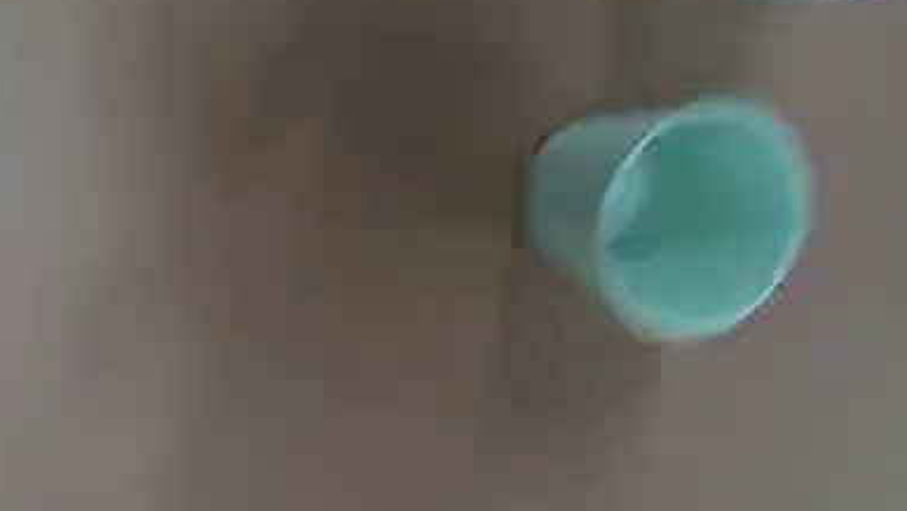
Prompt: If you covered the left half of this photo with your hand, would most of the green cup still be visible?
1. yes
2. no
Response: 1.

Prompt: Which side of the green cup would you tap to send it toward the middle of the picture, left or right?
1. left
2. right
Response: 2.

